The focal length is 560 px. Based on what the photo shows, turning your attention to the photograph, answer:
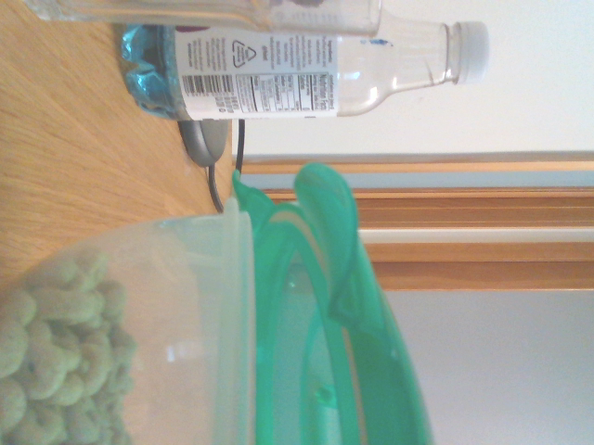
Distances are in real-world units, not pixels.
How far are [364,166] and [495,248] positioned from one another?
4.918 ft

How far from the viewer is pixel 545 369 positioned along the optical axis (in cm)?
231.8

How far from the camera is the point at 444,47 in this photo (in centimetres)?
30.9

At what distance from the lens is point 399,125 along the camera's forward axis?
0.949 meters

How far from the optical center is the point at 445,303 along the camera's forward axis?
238.4 cm

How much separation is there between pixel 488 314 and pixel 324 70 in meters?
2.264

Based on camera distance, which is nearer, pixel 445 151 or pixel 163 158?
pixel 163 158

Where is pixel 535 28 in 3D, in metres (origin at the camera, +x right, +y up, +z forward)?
(0.306, 0.245, 0.735)

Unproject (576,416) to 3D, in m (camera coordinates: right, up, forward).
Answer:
(1.115, -0.801, 2.275)

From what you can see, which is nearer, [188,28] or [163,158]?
[188,28]

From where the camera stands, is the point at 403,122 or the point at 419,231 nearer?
the point at 403,122

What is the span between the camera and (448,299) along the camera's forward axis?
7.836 feet

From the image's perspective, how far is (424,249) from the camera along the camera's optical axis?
236.1 centimetres

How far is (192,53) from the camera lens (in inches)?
11.96

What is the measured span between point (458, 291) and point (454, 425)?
0.533 meters

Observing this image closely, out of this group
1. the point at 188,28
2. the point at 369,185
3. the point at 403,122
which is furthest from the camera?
the point at 369,185

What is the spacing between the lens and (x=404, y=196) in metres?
2.012

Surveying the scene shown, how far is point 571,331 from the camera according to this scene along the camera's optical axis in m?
2.371

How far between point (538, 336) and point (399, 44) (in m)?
2.332

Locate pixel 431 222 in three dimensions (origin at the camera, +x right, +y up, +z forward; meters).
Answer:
(0.490, -0.018, 2.086)

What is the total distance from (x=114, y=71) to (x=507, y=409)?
232.5 centimetres

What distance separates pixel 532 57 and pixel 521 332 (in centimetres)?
182.2

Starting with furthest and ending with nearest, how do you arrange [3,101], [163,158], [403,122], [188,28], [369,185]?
[369,185], [403,122], [163,158], [188,28], [3,101]
